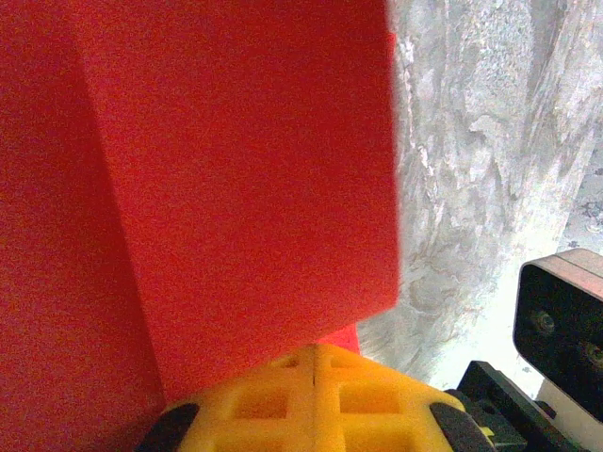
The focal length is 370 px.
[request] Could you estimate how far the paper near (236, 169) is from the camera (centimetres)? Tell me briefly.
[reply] Looks like 5 centimetres.
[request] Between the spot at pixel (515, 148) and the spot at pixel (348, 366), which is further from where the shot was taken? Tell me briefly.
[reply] I think the spot at pixel (515, 148).
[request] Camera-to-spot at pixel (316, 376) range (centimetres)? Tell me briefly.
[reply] Approximately 7 centimetres.
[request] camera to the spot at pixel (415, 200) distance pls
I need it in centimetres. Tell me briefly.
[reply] Maybe 12 centimetres.
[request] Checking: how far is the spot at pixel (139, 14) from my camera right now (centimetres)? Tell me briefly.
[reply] It's 4 centimetres away.
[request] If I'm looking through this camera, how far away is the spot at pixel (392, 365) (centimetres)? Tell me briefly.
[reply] Depth: 15 centimetres.
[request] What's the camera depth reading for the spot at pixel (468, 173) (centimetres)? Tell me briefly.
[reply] About 15 centimetres.
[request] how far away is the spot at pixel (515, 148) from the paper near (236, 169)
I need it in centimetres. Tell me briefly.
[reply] Approximately 18 centimetres.
